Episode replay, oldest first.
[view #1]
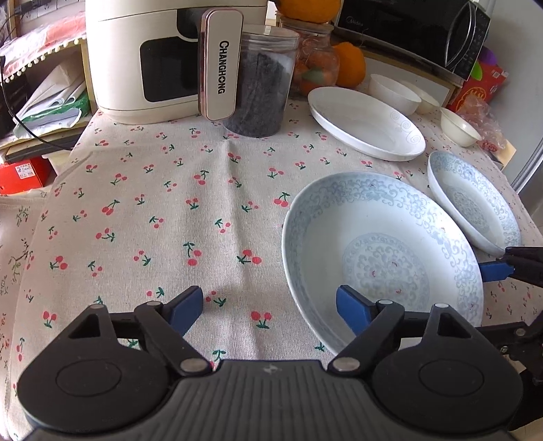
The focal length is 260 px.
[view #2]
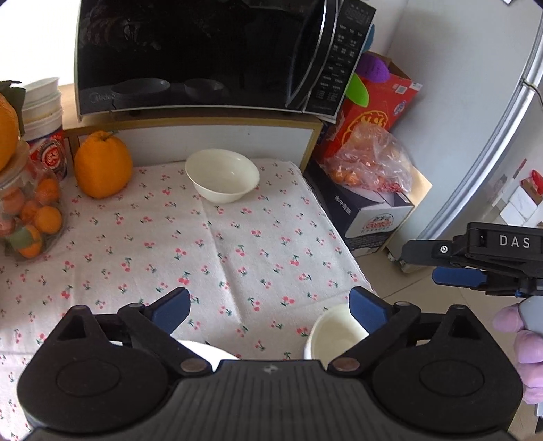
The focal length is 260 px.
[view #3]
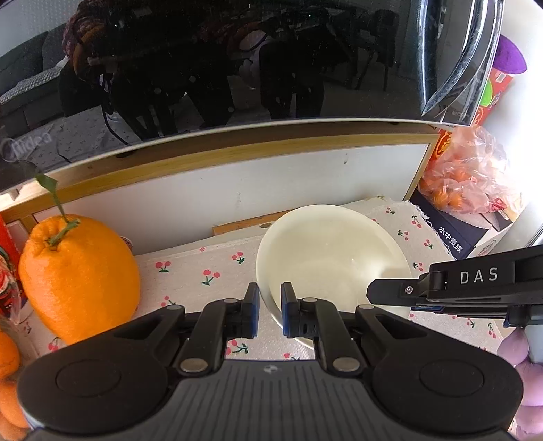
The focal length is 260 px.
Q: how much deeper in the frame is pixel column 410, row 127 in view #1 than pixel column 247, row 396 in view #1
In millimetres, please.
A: 285 millimetres
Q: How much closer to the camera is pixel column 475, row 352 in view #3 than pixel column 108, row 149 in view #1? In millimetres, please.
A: 184 millimetres
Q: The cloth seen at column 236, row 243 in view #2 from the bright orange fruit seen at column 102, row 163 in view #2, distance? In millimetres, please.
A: 220 millimetres
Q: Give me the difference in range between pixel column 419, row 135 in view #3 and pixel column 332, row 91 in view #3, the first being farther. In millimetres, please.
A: 130 millimetres
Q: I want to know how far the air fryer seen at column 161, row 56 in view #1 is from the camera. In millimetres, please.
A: 206 millimetres
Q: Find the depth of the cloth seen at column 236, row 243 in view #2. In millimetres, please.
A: 348 millimetres
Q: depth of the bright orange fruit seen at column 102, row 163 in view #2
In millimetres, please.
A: 291 millimetres
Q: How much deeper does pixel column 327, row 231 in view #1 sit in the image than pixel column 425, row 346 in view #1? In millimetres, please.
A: 137 millimetres
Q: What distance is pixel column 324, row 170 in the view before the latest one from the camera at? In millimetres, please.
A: 713 millimetres
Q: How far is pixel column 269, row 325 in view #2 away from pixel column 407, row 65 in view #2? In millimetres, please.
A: 847 millimetres
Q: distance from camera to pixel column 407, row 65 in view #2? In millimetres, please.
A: 640 millimetres
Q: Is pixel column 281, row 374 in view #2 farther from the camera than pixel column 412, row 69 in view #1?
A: nope
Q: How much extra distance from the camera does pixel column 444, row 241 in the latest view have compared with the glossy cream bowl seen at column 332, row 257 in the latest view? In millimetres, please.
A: 234 millimetres
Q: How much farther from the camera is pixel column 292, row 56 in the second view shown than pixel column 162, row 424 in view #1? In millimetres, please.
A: 313 millimetres
